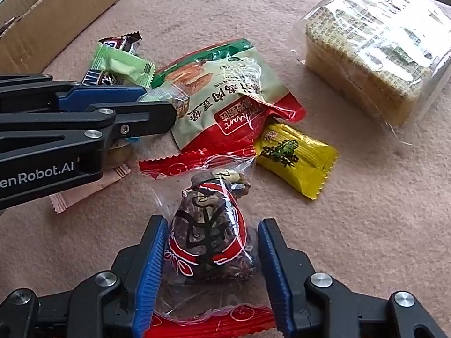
If a pan meant to centre the box at 19,38 went the right way but far too far, which edge of the view would the box at 19,38 drift toward, left or right?
[1] right
[2] left
1
If the box at 19,38 were slid sideways to the farther side edge of the photo, which edge would it reach, left or right?
[1] left
[2] right
2
